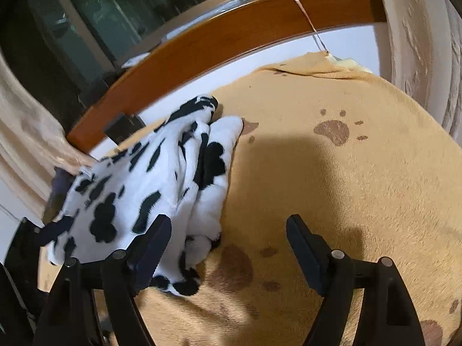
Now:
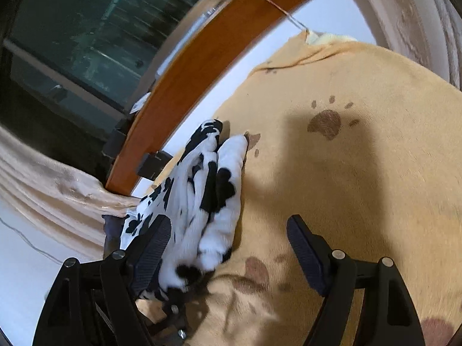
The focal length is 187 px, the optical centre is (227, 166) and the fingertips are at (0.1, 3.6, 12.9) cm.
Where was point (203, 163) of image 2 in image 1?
[195, 132]
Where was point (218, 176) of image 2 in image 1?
[208, 150]
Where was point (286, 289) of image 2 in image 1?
[275, 286]
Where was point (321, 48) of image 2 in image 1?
[340, 69]
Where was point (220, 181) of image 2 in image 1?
[210, 156]
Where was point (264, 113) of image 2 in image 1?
[266, 106]
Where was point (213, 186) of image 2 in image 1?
[202, 159]
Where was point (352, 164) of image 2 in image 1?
[354, 173]
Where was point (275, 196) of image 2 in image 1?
[268, 185]
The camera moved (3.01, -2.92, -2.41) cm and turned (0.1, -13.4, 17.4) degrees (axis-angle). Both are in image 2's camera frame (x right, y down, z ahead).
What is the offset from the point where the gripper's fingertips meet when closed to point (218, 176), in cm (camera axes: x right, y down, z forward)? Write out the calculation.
Match in image 1: (208, 150)
Lens distortion: small
Without the rotation = (208, 150) rotated by (-0.1, 13.4, -17.4) degrees = (247, 150)
Parallax in x = 247 - 218 = 29 px
Pixels from centre = 247 - 227 = 20 px
Depth = (focal length * move right - pixels from centre * move ahead) / parallax = (187 * 3.01 - 20 * (-2.41)) / 29 = (562.87 - (-48.2)) / 29 = 611.07 / 29 = 21.1 cm
Right of the camera = (x - centre x) * depth / focal length = (218 - 227) * 21.1 / 187 = -1.0 cm
Down from the camera = (y - centre y) * depth / focal length = (176 - 166) * 21.1 / 187 = 1.1 cm
Offset = (right, down, depth) - fingertips = (-1.0, 1.1, 21.1) - (0.1, 3.6, 12.9) = (-1.1, -2.5, 8.2) cm
Is that point where the fingertips would close? no
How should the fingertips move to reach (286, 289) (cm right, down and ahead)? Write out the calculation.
Match in image 1: (275, 286)
Lens distortion: large, but it has little effect on this depth
Without the rotation = (275, 286) rotated by (-0.1, 13.4, -17.4) degrees = (365, 272)
Parallax in x = 365 - 286 = 79 px
Pixels from centre = 365 - 227 = 138 px
Depth = (focal length * move right - pixels from centre * move ahead) / parallax = (187 * 3.01 - 138 * (-2.41)) / 79 = (562.87 - (-332.58)) / 79 = 895.45 / 79 = 11.3 cm
Right of the camera ~ 4.4 cm
Down from the camera ~ 9.2 cm
Offset = (right, down, depth) - fingertips = (4.4, 9.2, 11.3) - (0.1, 3.6, 12.9) = (4.3, 5.6, -1.6) cm
Is that point where the fingertips would close? no
